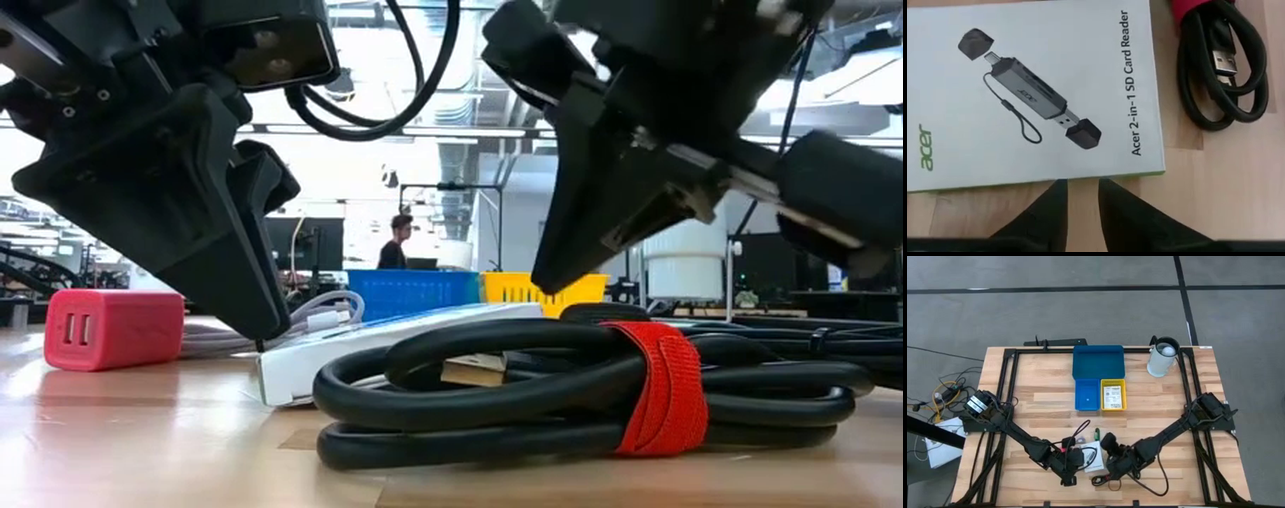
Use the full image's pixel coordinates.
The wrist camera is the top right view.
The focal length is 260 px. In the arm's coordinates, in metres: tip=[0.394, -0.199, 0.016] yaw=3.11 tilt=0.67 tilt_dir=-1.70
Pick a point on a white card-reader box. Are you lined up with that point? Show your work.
White card-reader box: at (1029, 96)
Going straight down, the gripper lands at: (1079, 196)
Gap right in the image ≈ -0.025 m
Gap up in the image ≈ 0.035 m
Image right, in the arm's axes = (cos(yaw), sin(yaw)) = (cos(3.11), sin(3.11)) = (-1.000, 0.032)
Image up, in the arm's axes = (-sin(yaw), cos(yaw)) = (-0.032, -1.000)
Move = gap right * image right + gap up * image up = -0.025 * (-1.000, 0.032) + 0.035 * (-0.032, -1.000) = (0.024, -0.036) m
Goal = tip + move = (0.394, -0.199) + (0.024, -0.036) = (0.418, -0.235) m
Distance to move = sqrt(0.024^2 + (-0.036)^2) = 0.043 m
Lined up (within 0.02 m)? 0.043 >= 0.02, so no
